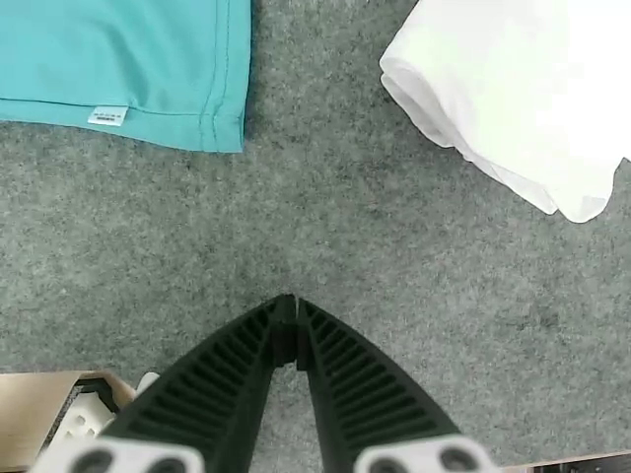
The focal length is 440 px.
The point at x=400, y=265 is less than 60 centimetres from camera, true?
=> yep
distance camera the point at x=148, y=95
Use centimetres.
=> About 20.8 centimetres from the camera.
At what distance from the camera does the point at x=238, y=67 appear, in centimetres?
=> I'd estimate 21.5 centimetres.
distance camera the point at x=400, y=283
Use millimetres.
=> I'd estimate 263 millimetres.
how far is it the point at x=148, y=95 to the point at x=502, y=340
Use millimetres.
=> It's about 245 millimetres.
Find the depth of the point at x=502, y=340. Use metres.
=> Roughly 0.281 metres.
